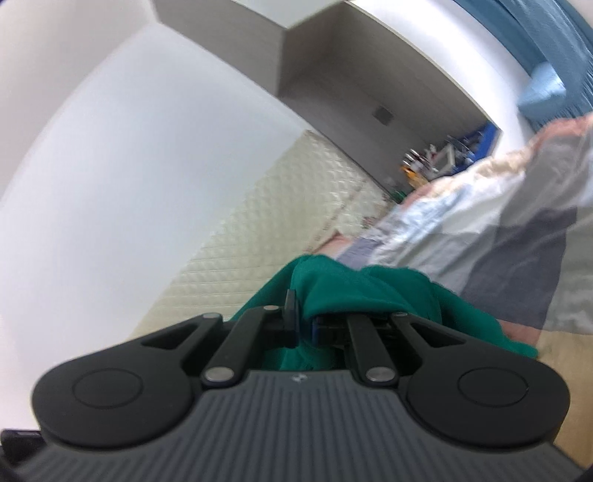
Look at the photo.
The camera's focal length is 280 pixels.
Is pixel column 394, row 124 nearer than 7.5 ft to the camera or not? yes
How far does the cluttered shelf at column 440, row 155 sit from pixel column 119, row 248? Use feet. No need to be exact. approximately 5 ft
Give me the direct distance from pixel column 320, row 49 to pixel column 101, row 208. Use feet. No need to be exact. approximately 5 ft
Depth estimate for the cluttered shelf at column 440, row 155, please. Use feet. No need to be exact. approximately 4 ft
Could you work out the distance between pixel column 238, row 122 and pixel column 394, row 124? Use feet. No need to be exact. approximately 3 ft
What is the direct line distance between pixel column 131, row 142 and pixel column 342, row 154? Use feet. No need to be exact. approximately 4 ft
